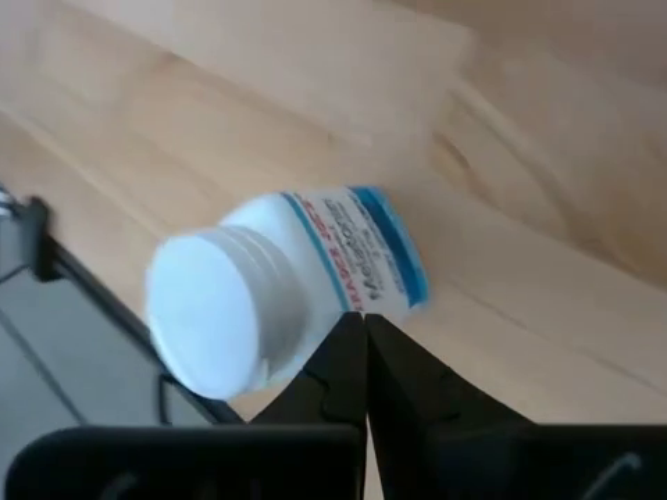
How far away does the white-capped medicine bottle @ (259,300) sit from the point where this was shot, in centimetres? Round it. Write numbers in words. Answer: Eleven centimetres
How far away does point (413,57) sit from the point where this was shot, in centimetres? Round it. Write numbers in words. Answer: Fifteen centimetres
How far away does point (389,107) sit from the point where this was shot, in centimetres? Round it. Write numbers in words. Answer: Sixteen centimetres
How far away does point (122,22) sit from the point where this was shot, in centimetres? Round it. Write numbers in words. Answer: Twenty-three centimetres
